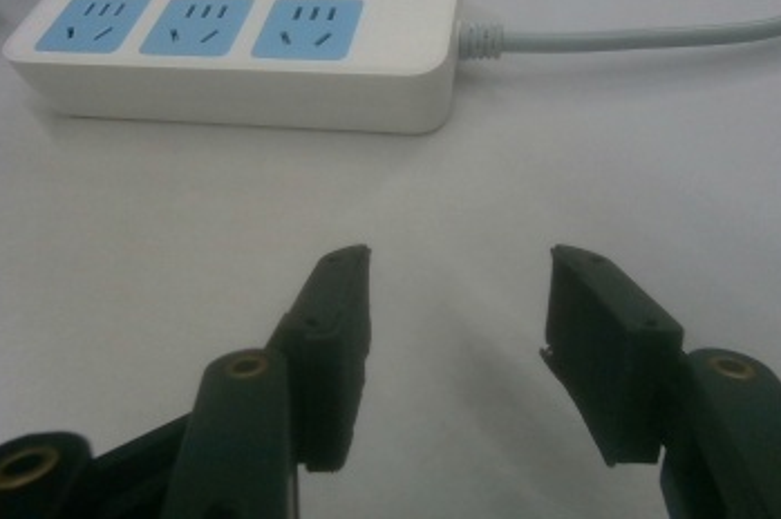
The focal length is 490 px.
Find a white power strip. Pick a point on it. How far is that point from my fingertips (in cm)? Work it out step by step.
Where the fingertips would meet: at (455, 287), depth ≈ 11.2 cm
White power strip: at (327, 54), depth ≈ 16.3 cm
Forward = object depth − fingertip depth = 16.3 − 11.2 = 5.1 cm
Right of the fingertips ≈ -3.9 cm
Down from the fingertips ≈ -7.5 cm
Straight-line distance = √(forward² + right² + down²) = √(5.1² + (-3.9)² + (-7.5)²) = 9.9 cm
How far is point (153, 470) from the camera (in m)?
0.063
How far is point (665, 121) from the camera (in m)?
0.176
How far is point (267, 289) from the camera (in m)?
0.153
